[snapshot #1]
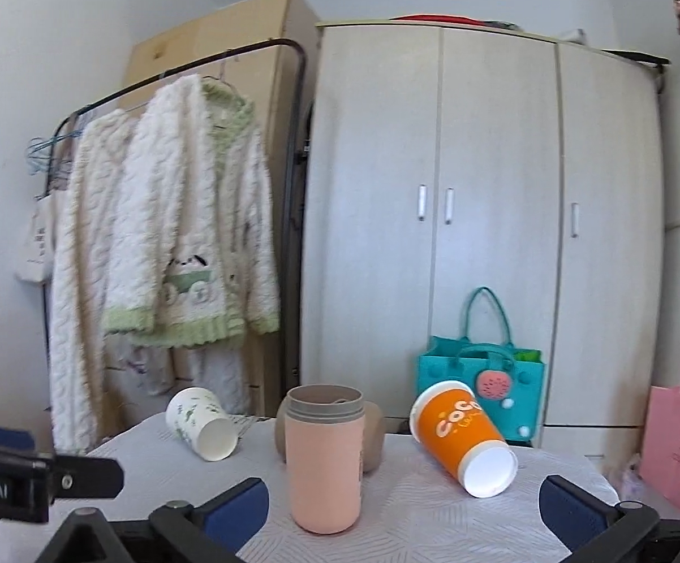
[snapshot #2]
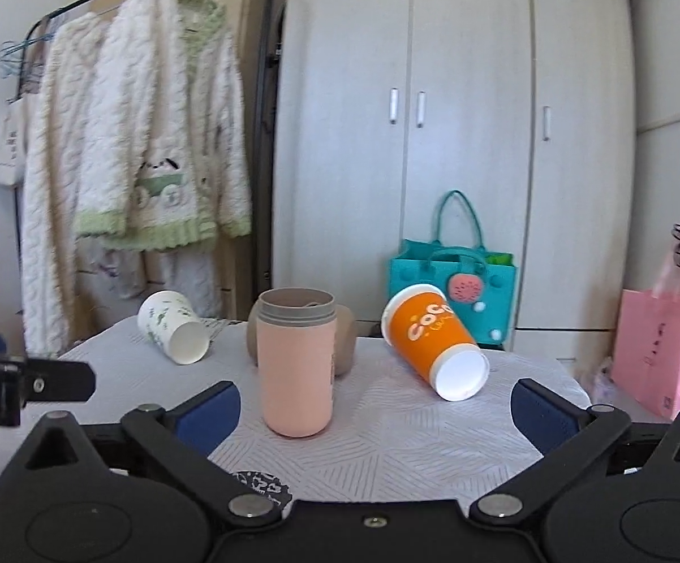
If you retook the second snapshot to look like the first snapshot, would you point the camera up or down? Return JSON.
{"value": "up"}
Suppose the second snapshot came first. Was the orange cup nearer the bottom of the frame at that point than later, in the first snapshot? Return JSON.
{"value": "no"}
